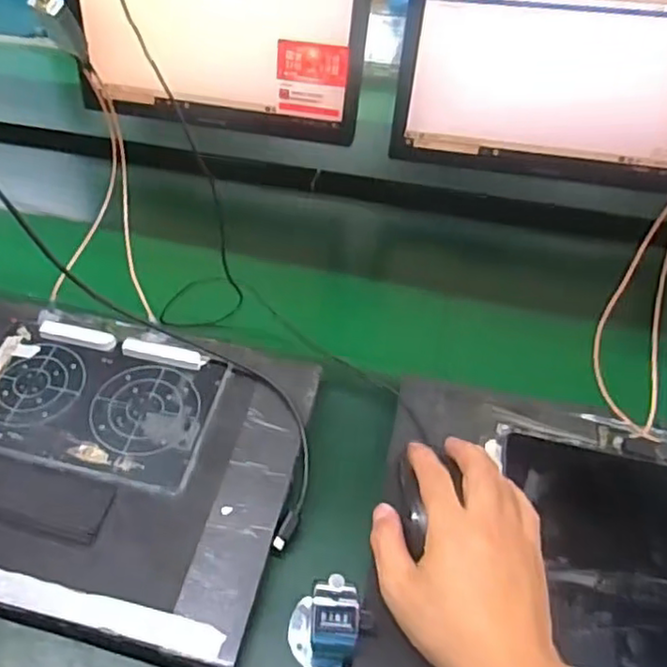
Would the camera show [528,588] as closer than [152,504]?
Yes

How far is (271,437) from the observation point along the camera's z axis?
21.12 inches

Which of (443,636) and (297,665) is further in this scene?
(297,665)

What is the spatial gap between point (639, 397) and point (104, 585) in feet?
1.50

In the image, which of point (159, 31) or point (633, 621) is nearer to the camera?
point (633, 621)

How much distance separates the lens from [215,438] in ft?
1.73

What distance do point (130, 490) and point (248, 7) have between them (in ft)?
1.84

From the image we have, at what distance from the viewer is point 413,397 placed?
22.73 inches

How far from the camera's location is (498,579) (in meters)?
0.40

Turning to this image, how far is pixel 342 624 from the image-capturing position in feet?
1.37

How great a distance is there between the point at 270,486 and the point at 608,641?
0.25m

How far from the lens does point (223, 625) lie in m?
0.43

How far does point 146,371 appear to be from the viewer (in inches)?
22.35

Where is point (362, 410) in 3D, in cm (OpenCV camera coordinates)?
(2.2, 6.7, 58.4)

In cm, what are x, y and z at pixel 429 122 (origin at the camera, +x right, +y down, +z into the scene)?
(11.0, -25.4, 81.1)

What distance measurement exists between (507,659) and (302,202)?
0.69 meters

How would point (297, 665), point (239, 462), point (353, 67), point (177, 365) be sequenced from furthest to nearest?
point (353, 67), point (177, 365), point (239, 462), point (297, 665)

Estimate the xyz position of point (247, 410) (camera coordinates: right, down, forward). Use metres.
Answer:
(-0.075, 0.065, 0.551)

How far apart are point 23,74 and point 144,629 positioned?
3.430ft

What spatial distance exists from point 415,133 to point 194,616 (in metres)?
0.61

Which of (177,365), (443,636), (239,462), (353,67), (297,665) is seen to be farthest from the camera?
(353,67)

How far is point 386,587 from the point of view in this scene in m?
0.42

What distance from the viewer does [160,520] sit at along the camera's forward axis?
47.5 cm
